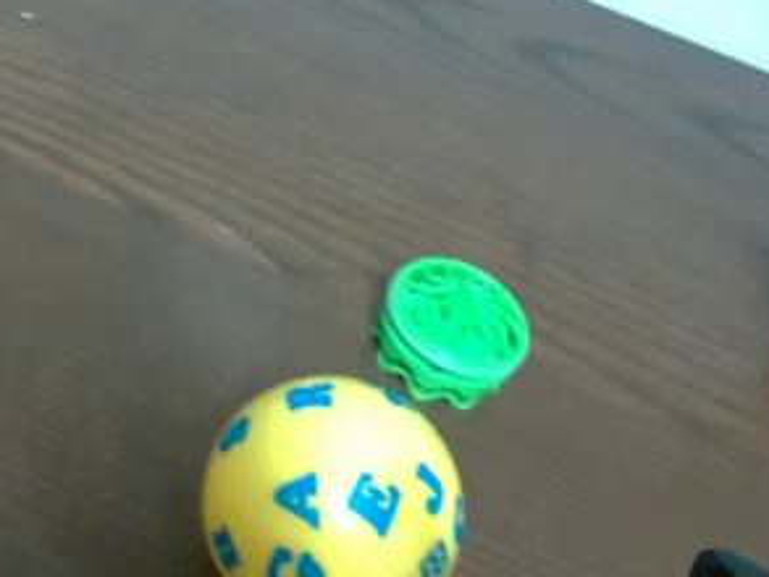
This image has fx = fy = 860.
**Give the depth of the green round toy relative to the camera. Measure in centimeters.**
29.0 cm

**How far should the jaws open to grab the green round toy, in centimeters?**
5.0 cm

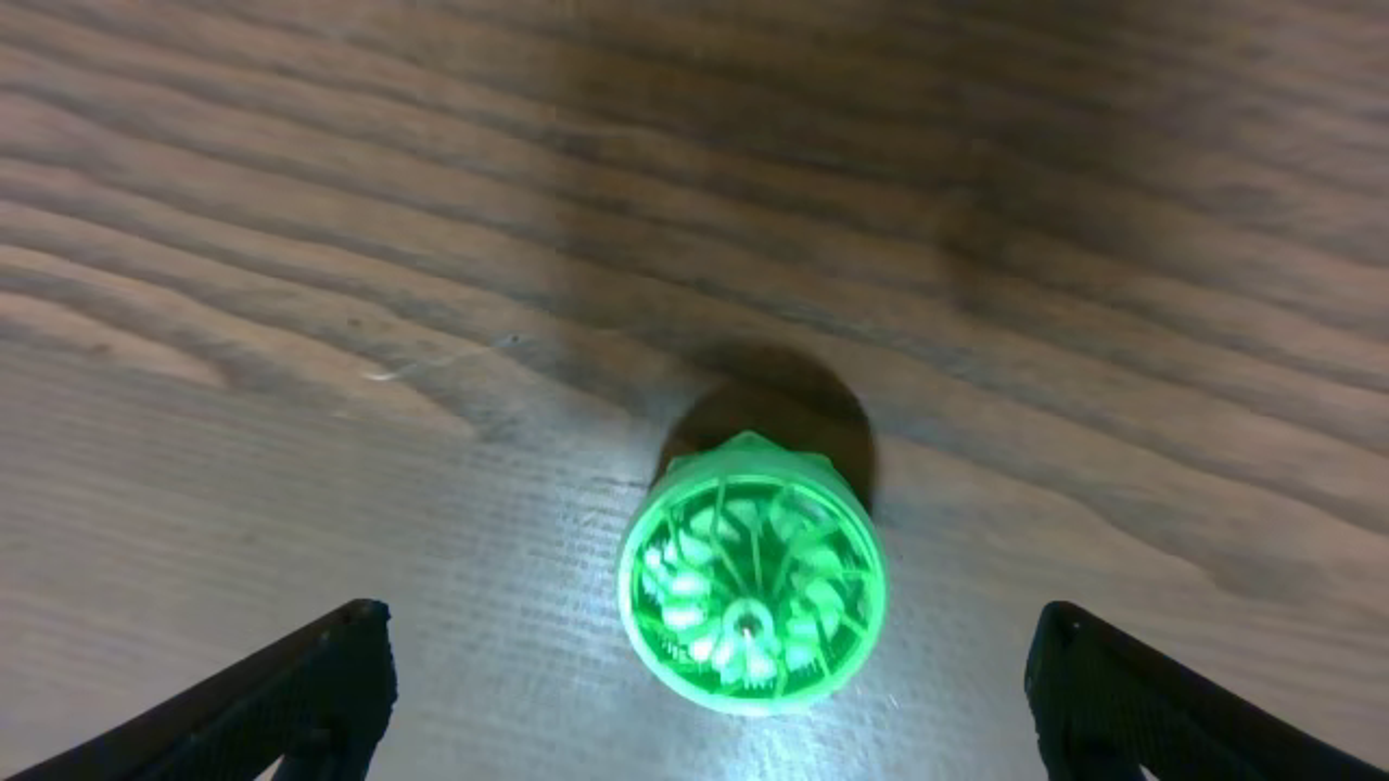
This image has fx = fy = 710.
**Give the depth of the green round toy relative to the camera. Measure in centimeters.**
12.8 cm

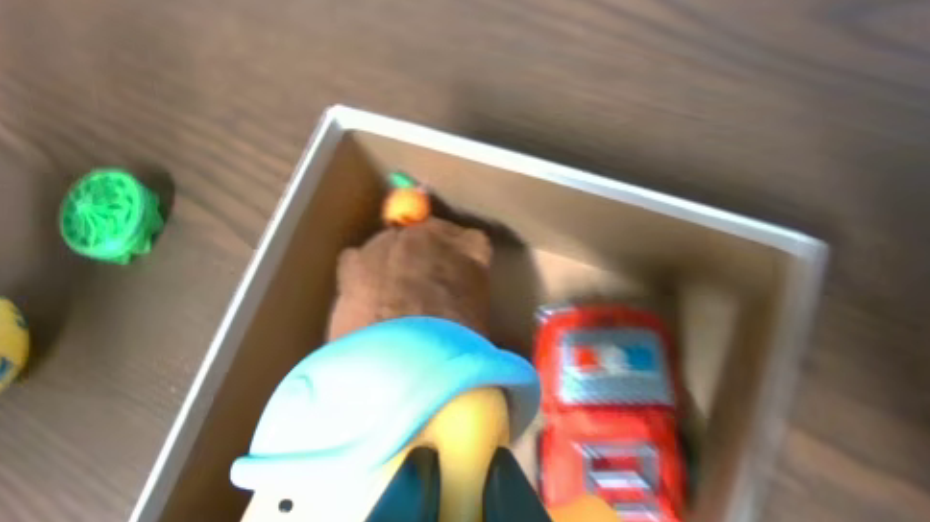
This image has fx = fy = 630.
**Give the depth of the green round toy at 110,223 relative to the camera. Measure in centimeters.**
34.5 cm

